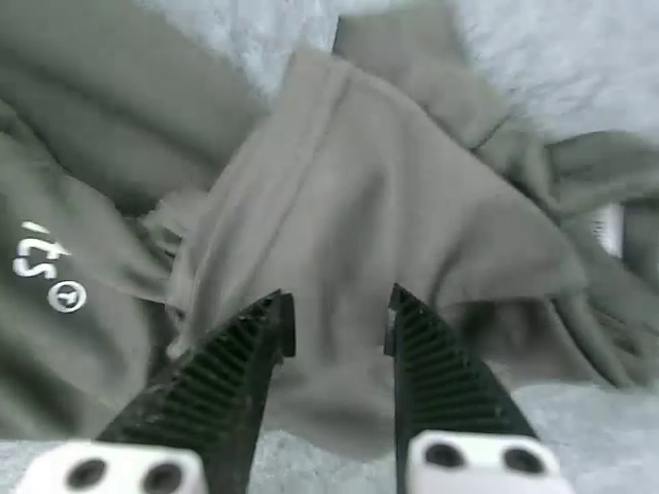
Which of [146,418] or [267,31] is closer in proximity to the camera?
[146,418]

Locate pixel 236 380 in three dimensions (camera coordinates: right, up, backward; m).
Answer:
(-0.018, -0.029, -0.097)

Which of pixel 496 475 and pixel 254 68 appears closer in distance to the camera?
pixel 496 475

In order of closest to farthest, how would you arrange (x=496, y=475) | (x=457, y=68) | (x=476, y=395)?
(x=496, y=475) → (x=476, y=395) → (x=457, y=68)

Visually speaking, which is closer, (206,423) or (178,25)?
(206,423)

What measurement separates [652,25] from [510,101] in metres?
0.051

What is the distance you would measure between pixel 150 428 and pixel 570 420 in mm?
205

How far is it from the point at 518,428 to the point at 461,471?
1.7cm

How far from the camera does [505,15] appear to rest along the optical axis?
0.502 feet

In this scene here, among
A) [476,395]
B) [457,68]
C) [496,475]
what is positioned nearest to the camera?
[496,475]

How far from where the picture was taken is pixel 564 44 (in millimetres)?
156

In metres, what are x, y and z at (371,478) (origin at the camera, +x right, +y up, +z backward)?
(0.023, -0.117, -0.232)

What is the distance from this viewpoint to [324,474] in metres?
0.231

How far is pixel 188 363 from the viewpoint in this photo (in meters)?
0.100

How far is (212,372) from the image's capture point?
99 millimetres

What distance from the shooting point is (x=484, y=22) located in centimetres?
15.4

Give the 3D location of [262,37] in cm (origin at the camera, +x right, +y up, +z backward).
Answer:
(-2.1, 6.9, -15.9)

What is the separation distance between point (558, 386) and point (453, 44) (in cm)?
15.5

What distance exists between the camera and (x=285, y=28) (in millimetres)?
158

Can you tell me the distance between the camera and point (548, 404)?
215mm

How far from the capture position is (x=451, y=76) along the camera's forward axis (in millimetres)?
155

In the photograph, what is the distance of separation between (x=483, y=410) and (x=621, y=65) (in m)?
0.135
